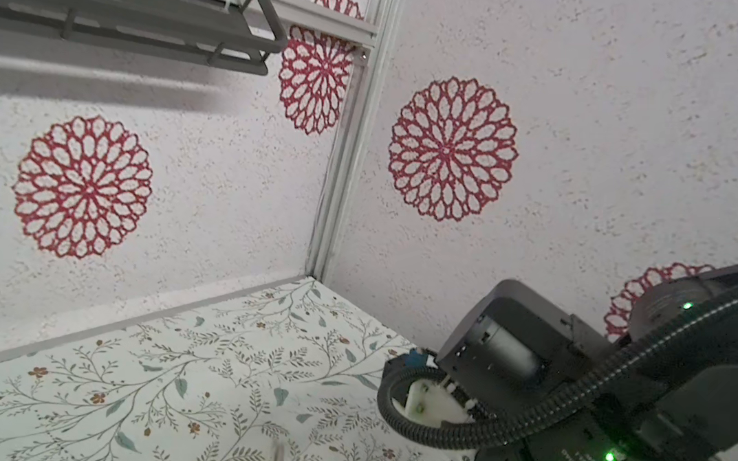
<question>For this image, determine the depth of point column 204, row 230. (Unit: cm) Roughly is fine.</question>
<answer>Somewhere near 67 cm.</answer>
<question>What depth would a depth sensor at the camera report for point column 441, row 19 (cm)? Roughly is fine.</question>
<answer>Around 76 cm.</answer>
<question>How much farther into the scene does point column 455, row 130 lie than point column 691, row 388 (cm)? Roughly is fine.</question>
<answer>Around 52 cm deeper.</answer>
